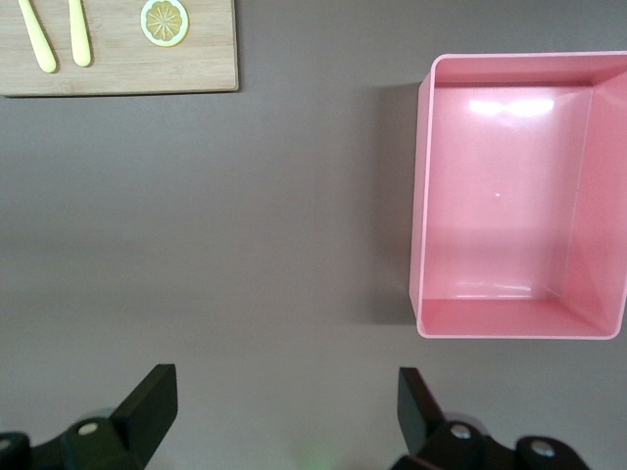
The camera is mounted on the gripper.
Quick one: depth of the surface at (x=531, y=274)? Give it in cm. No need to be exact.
54 centimeters
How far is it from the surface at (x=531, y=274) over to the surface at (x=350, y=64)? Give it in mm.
389 millimeters
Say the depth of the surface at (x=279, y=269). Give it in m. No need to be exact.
0.56 meters
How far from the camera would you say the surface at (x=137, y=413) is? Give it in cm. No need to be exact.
12 centimeters
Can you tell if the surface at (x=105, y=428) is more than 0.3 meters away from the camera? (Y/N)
N
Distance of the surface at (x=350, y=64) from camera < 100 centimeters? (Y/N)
Y
